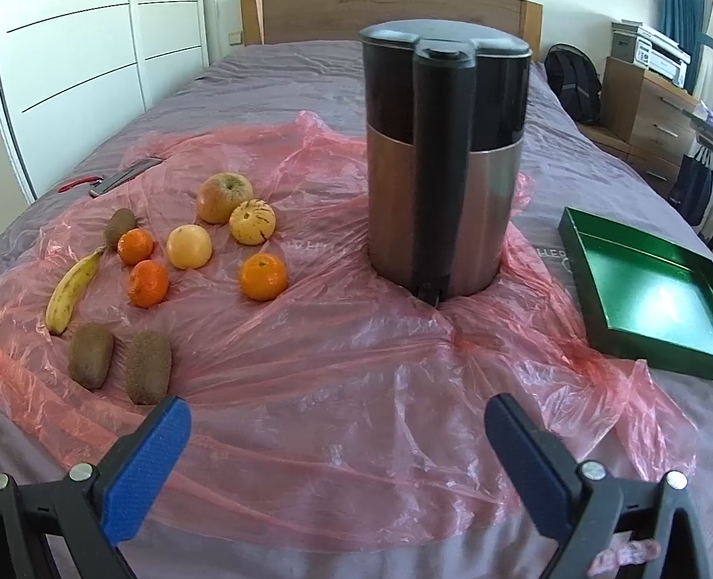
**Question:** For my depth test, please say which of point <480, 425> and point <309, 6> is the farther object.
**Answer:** The more distant is point <309, 6>.

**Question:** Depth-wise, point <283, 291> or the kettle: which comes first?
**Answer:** It's the kettle.

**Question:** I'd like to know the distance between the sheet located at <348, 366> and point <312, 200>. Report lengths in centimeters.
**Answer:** Approximately 23.9 centimeters.

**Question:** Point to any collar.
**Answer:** I don't see any collar in this image.

